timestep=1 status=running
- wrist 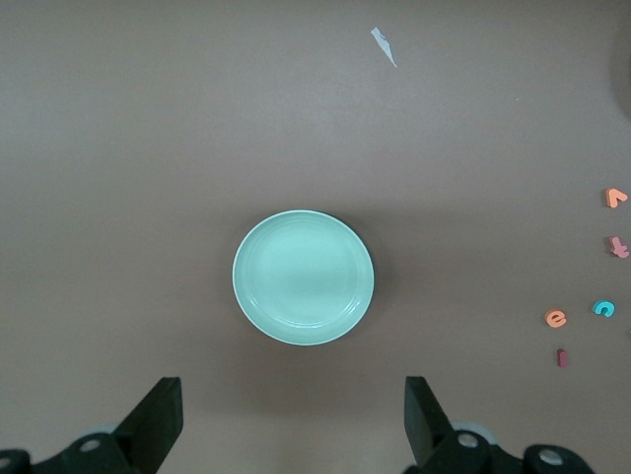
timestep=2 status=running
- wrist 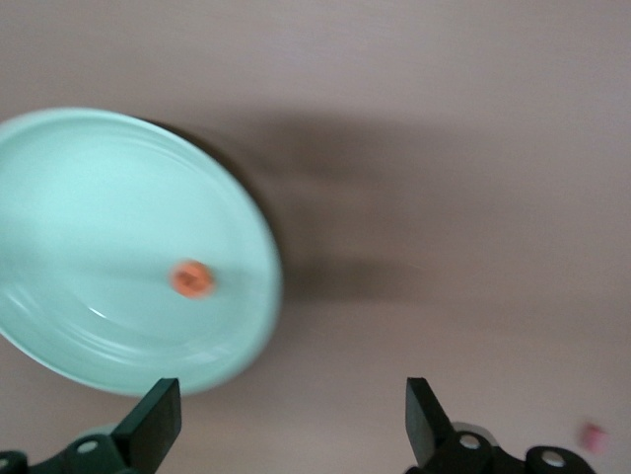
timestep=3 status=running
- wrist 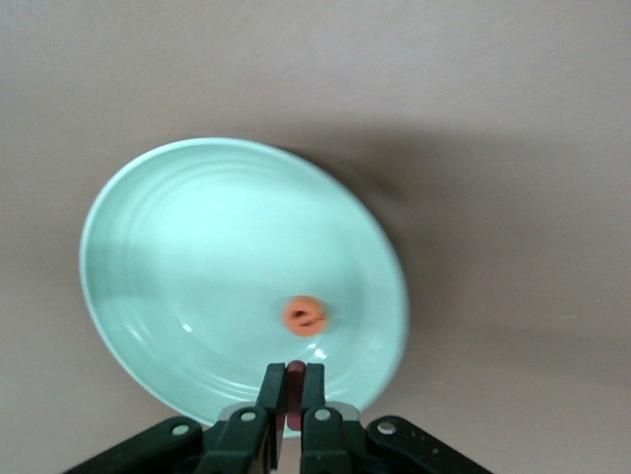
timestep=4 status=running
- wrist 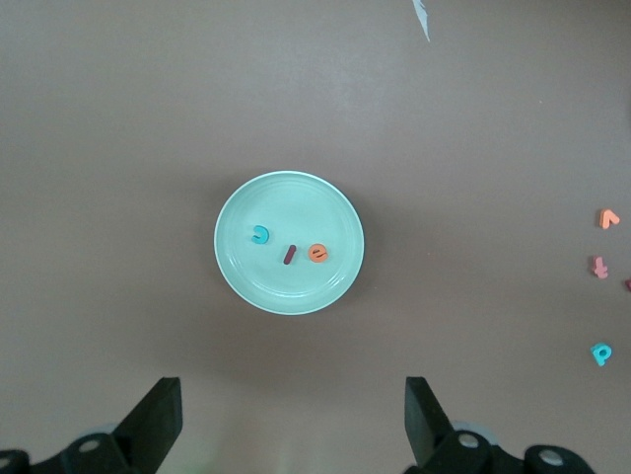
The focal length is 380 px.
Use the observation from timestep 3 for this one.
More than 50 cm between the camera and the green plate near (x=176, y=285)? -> no
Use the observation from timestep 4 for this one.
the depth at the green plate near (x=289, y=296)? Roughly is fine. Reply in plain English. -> I'd estimate 54 cm.
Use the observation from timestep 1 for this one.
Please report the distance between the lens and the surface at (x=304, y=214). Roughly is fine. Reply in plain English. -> 51 cm, roughly.
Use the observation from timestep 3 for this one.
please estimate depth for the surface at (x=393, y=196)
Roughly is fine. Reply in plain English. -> The depth is 21 cm.
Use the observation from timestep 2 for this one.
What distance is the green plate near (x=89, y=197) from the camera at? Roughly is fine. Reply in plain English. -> Roughly 23 cm from the viewpoint.
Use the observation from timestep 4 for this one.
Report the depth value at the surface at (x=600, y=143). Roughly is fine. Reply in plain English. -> Maybe 49 cm.
